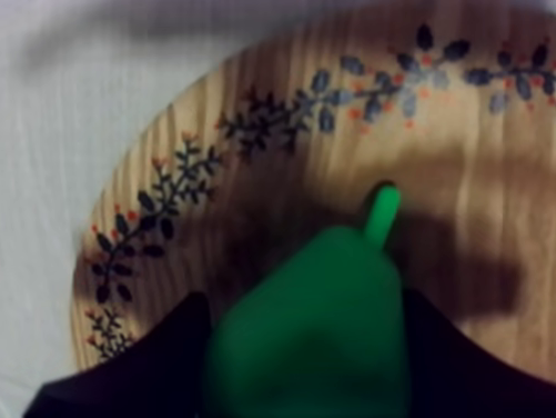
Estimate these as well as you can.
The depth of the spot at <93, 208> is 0.15 m.
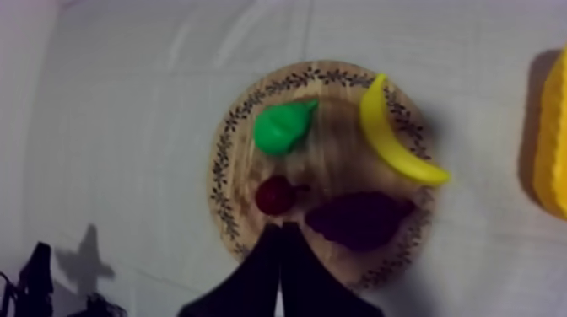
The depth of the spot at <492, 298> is 0.34 m.
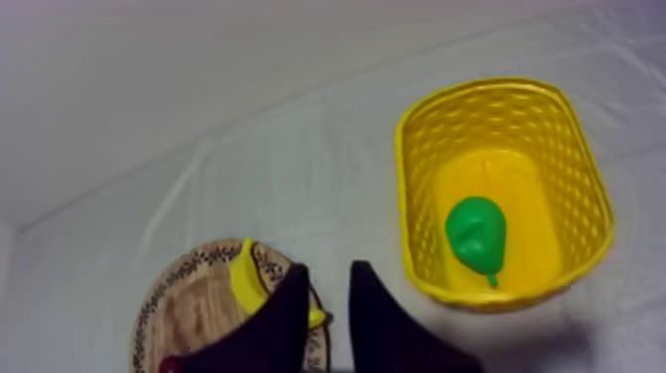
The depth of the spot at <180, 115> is 0.60 m.
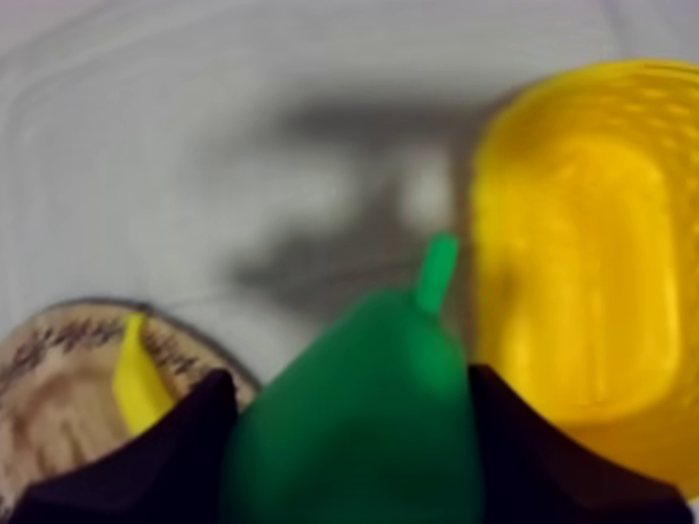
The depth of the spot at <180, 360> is 0.33 m.
